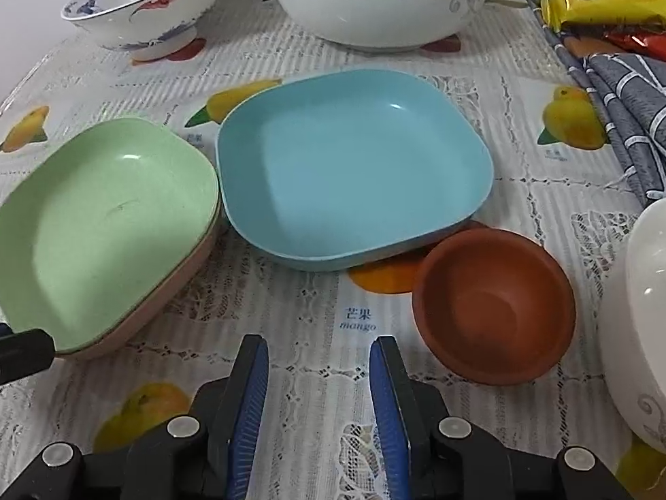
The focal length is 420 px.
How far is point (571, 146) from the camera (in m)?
0.248
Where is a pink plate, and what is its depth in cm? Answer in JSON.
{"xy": [175, 286], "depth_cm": 19.1}
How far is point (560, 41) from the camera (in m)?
0.323
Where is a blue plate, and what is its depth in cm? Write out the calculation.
Position in the image: (352, 167)
Endpoints: (221, 194), (484, 139)
Span in pixels = √((484 − 221)² + (194 − 139)²) = 269 px
Actual span ≈ 14.6 cm
Depth = focal length × actual span ÷ span in pixels = 420 × 14.6 ÷ 269 = 22.8 cm
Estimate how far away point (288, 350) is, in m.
0.190
